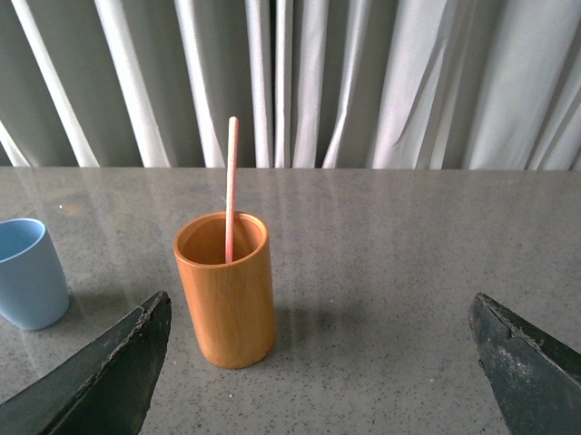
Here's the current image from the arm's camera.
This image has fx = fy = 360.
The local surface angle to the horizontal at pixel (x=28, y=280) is 84 deg.
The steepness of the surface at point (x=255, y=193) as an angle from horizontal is 0 deg.
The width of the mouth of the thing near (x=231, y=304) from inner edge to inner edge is 3.0 inches.
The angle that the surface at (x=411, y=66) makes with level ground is 87 deg.
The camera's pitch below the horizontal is 33 deg.
